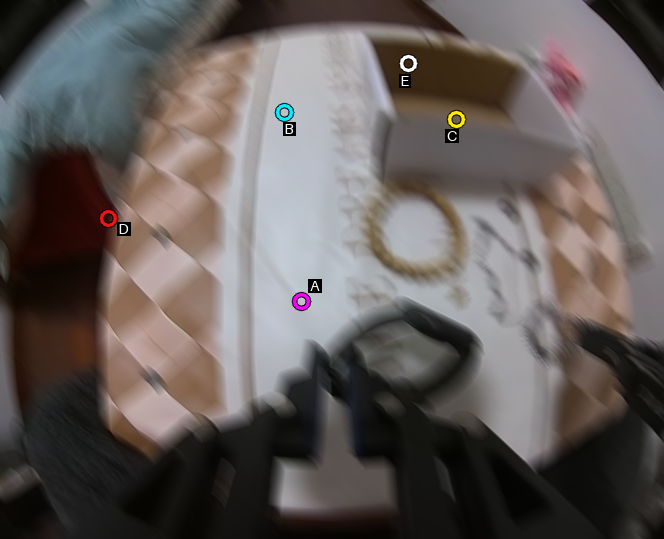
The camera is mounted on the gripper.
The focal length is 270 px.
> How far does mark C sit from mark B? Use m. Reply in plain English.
Mark C lies at a distance from mark B of about 0.178 m.
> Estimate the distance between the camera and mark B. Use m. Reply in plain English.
The image puts mark B at a depth of 0.246 m.
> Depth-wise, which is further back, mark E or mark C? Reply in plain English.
Out of mark E and mark C, the one further from the camera is mark E.
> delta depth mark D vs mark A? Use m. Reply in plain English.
The additional distance from the camera to mark D, beyond mark A, is 0.186 m.
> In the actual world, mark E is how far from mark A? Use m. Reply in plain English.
The distance of mark E from mark A is about 0.253 m.
